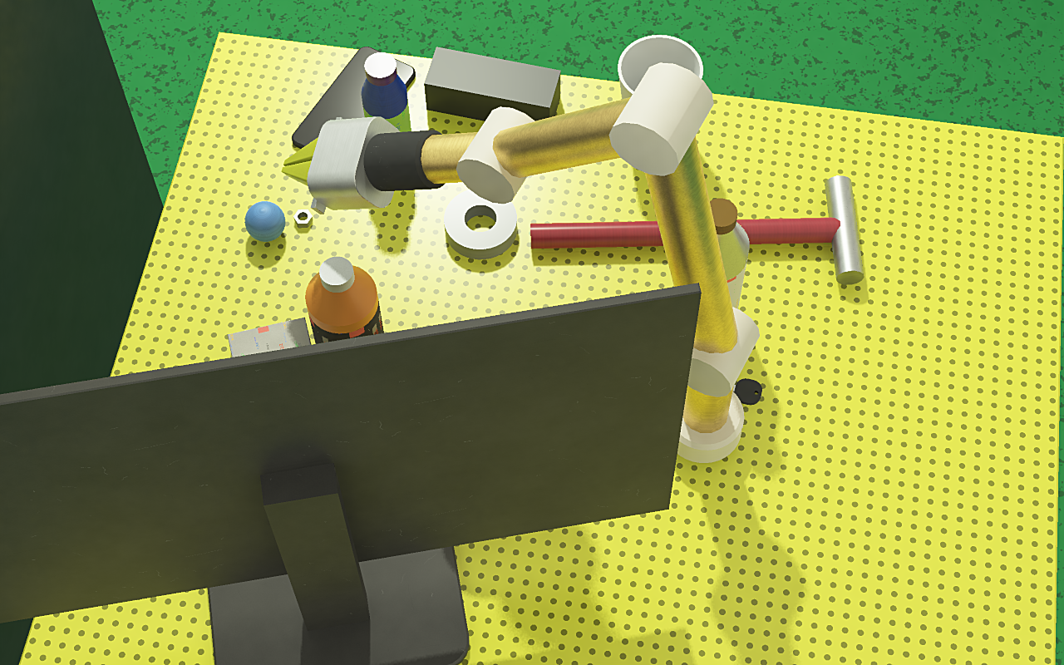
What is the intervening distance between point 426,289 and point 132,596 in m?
0.426

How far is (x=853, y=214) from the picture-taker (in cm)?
171.3

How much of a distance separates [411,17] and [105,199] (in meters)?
1.004

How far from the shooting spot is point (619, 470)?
141.0 cm

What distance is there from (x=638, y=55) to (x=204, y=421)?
2.290ft

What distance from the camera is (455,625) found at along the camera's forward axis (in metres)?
1.523

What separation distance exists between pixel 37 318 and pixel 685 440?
713 millimetres

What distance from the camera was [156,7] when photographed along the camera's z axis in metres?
2.895

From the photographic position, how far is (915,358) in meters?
1.660

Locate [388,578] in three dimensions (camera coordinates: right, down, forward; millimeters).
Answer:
(-127, 217, 1545)

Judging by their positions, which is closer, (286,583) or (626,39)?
(286,583)

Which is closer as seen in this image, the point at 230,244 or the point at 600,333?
the point at 600,333

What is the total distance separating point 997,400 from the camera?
5.373ft

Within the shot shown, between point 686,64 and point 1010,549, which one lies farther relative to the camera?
point 686,64

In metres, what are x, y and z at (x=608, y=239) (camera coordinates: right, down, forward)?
(0.074, -0.090, 1.704)

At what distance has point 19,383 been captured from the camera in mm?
1809

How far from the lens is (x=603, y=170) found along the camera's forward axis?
5.802 ft
